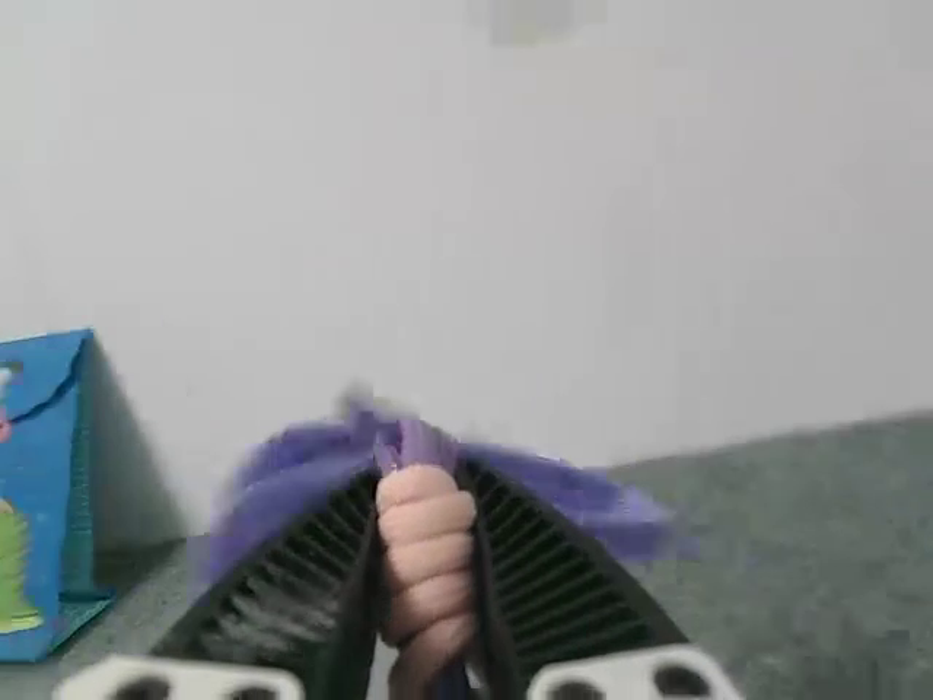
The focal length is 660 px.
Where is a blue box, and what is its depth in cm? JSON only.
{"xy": [37, 483], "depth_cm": 52.3}
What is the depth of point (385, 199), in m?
0.481
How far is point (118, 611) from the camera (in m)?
0.544
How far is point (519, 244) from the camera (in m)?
0.468
